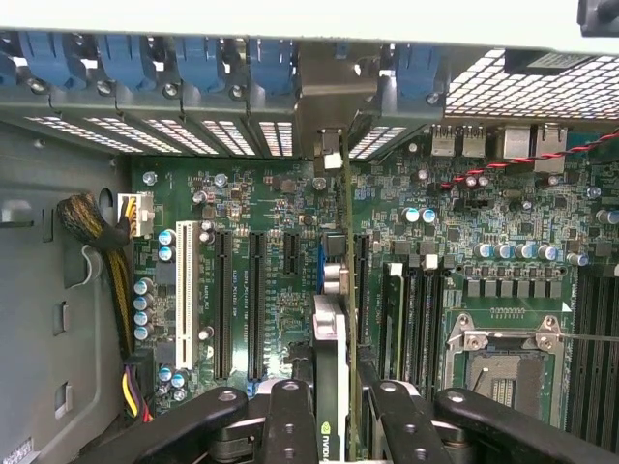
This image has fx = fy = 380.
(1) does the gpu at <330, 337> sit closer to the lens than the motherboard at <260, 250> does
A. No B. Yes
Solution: B
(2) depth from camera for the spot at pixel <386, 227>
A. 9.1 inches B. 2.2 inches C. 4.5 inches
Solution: A
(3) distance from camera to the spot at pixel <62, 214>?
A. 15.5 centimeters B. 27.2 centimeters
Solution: A
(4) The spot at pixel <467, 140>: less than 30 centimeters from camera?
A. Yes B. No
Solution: A
